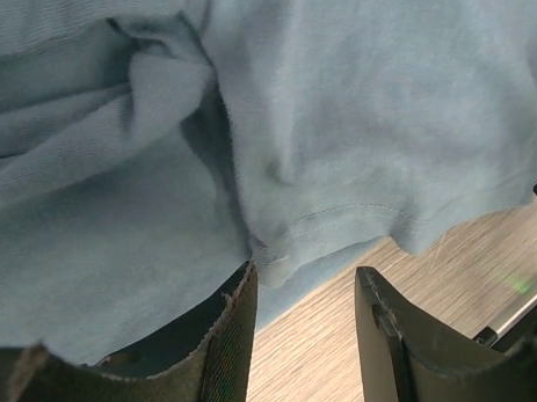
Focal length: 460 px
What's the spacing between the jaw tips and the fabric at pixel (180,107) (metres)?
0.065 metres.

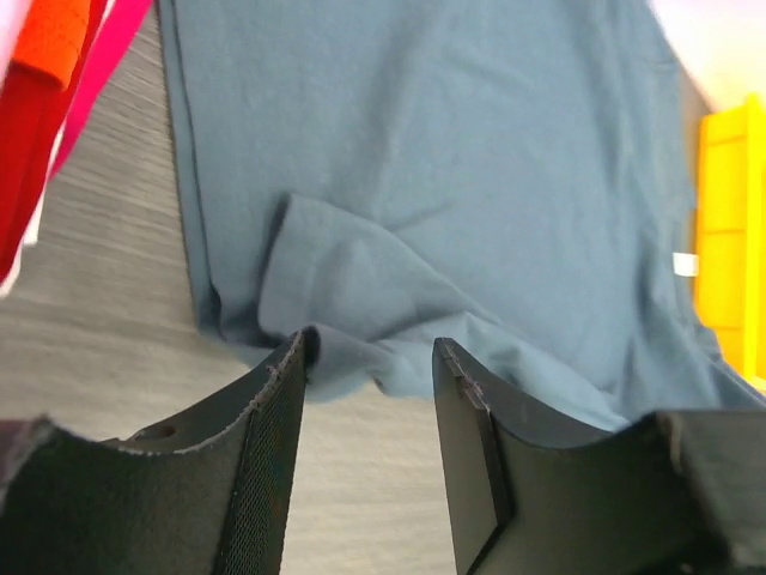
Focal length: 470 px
What's the spacing between the jaw tips and the fabric at pixel (121,26) (metres)?
0.157 metres.

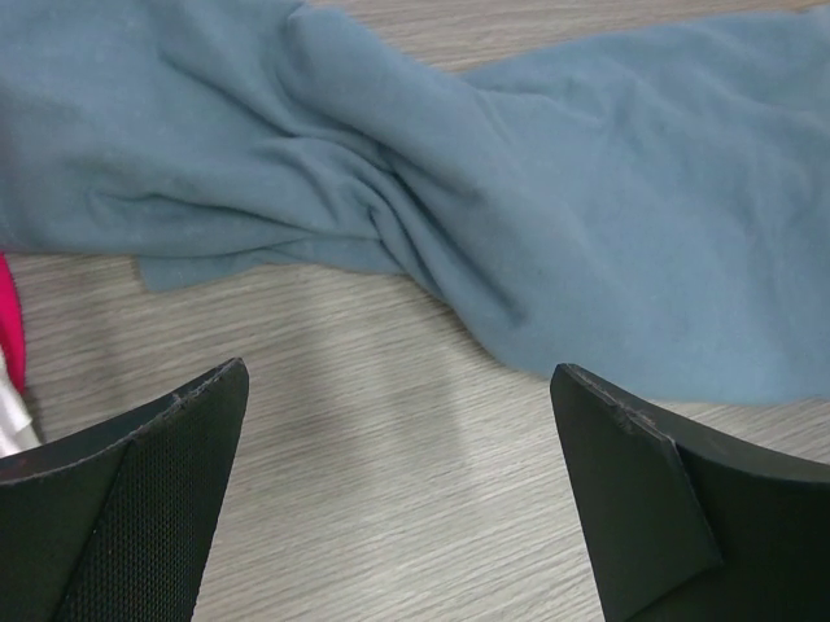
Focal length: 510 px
What's the spacing between the jaw tips and the blue fabric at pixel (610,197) (metres)?
0.194 metres.

